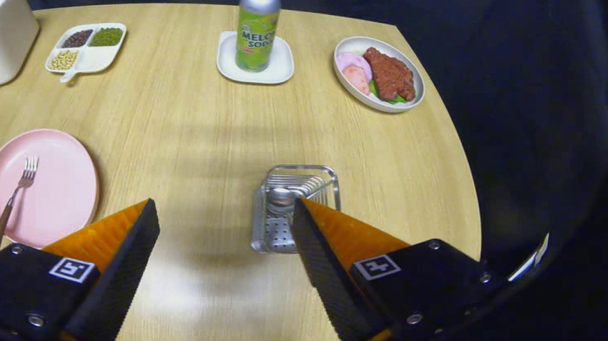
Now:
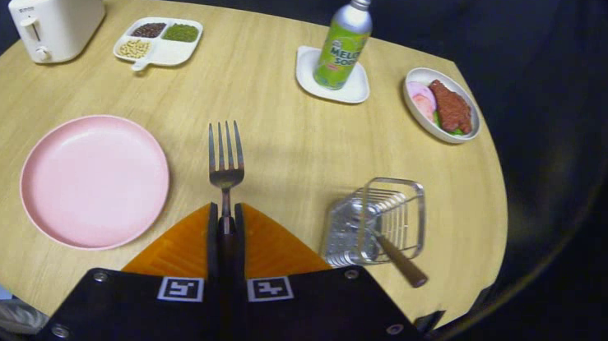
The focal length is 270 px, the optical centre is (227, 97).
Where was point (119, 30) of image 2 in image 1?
[51, 44]
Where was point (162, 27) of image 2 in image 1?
[89, 34]
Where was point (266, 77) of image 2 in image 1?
[187, 69]
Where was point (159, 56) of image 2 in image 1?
[86, 64]
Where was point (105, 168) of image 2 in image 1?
[48, 176]
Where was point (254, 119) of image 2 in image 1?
[176, 113]
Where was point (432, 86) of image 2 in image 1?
[366, 55]
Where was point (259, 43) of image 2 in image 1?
[181, 35]
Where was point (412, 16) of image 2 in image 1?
out of view
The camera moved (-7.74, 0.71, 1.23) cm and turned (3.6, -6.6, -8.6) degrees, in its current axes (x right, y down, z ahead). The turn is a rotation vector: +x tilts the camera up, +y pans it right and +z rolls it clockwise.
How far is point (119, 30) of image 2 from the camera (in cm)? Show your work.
Match in image 1: (51, 44)
Lens distortion: too large to triangulate
Estimated depth ≈ 56.6 cm
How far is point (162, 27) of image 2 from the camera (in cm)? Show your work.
Match in image 1: (89, 34)
Lens distortion: too large to triangulate
Estimated depth ≈ 55.1 cm
